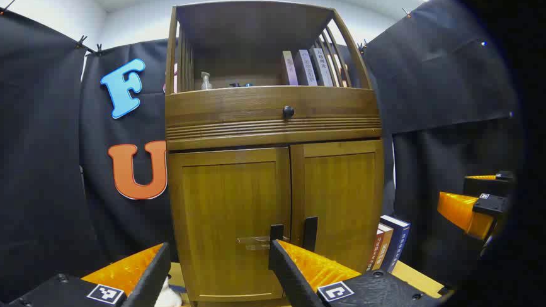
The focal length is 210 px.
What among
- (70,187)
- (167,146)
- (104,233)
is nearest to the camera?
(167,146)

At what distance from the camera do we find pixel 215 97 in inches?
16.25

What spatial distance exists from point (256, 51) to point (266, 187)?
681 mm

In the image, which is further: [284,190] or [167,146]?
[284,190]

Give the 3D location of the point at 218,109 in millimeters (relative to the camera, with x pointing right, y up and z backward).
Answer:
(-113, 109, -412)

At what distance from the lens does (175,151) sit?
0.389m

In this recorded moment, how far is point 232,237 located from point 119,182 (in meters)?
0.658

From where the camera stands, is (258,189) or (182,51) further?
(182,51)

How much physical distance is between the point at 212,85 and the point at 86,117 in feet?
2.112

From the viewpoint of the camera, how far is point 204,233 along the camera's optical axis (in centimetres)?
40.4

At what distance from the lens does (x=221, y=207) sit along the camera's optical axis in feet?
1.348

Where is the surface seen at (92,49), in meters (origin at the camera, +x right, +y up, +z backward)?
(-0.961, 0.716, -0.645)

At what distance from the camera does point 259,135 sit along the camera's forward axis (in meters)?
0.423

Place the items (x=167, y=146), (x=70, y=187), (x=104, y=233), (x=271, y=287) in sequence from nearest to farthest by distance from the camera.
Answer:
(x=167, y=146), (x=271, y=287), (x=70, y=187), (x=104, y=233)

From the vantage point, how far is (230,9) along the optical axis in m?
0.491

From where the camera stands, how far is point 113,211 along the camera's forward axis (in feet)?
2.214

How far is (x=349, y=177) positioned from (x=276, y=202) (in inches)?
7.72

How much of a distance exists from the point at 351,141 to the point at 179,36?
60.7 centimetres

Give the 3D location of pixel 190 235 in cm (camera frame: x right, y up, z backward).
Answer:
(-17.9, -21.7, -39.8)

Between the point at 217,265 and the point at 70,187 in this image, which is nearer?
the point at 217,265

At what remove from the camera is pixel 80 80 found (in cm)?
59.1

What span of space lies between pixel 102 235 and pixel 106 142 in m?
0.543

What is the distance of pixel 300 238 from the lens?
0.449m
